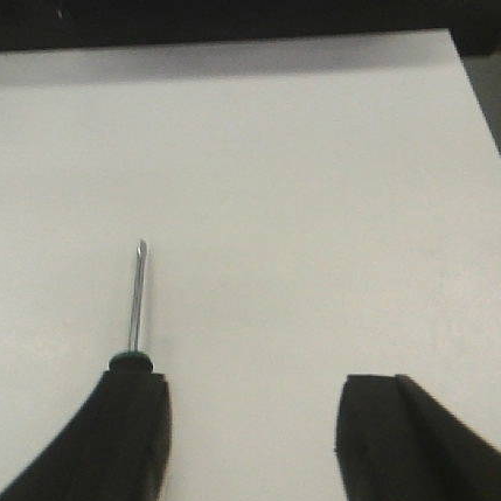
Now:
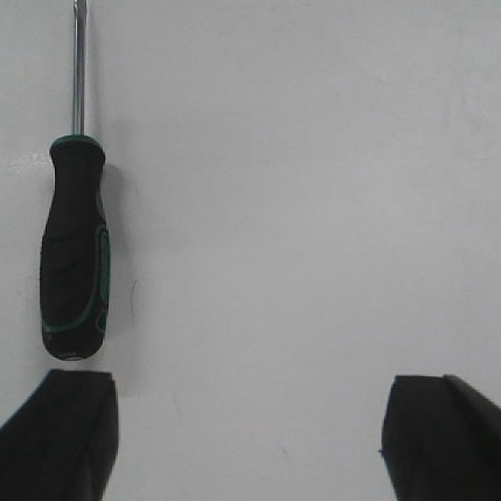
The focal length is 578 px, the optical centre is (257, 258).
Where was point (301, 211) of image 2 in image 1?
[316, 419]
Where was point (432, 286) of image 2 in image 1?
hidden
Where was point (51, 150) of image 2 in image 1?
[110, 364]
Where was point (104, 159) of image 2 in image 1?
[152, 367]
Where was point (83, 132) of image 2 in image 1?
[136, 347]
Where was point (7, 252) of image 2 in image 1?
hidden
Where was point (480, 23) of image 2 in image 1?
[457, 266]
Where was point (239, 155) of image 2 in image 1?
[264, 369]
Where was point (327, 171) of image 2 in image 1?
[337, 383]
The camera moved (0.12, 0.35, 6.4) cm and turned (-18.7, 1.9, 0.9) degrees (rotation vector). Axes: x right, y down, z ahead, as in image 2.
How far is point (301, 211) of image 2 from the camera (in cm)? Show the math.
In image 1: (316, 419)
Lens distortion: small
Corrected for the turn = (316, 419) rotated by (18.7, -1.9, -0.9) degrees = (296, 225)
Disparity in y = 225 − 211 = 14 px
Pixels from centre = 225 − 258 = -33 px
Depth = (focal length × move down − pixels from centre × move ahead) ÷ disparity = (578 × 0.35 − (-33) × 6.4) ÷ 14 = (202.3 − (-211.2)) ÷ 14 = 413.5 ÷ 14 = 29.5 cm
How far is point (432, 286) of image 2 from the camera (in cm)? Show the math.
In image 1: hidden, so can't triangulate
Estimated depth ≈ 27.7 cm
